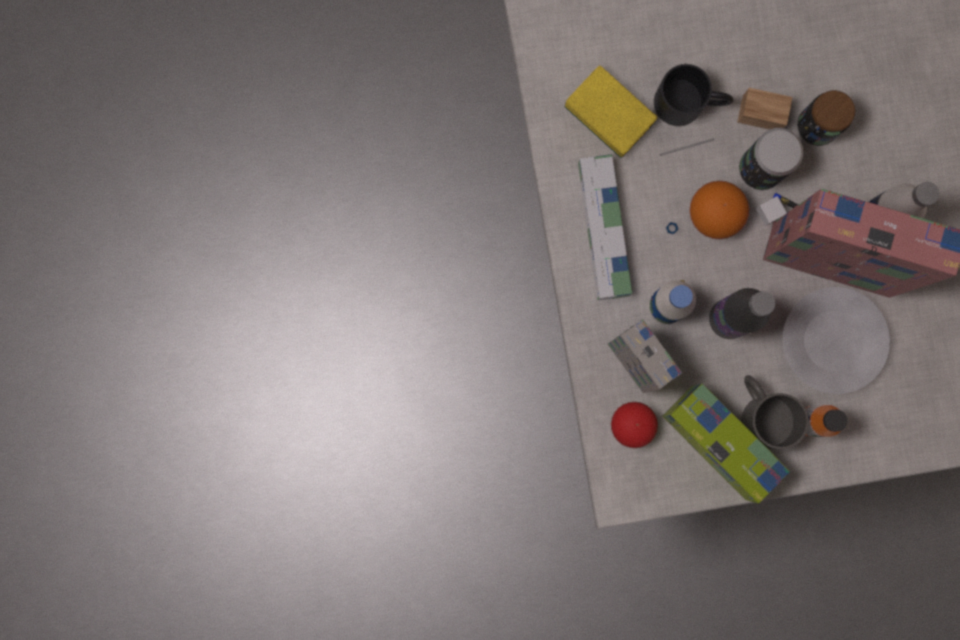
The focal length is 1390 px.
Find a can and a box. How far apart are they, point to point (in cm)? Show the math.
Can: pixel (771, 159), depth ≈ 189.0 cm
Box: pixel (863, 245), depth ≈ 172.3 cm
Difference in the image plane ≈ 14.9 cm
Depth difference = 189.0 − 172.3 = 16.7 cm
Straight-line distance = √(difference in the image plane² + depth difference²) = √(14.9² + 16.7²) = 22.4 cm
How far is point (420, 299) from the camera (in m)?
2.74
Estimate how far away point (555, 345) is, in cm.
273.3
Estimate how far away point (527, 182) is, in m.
2.76
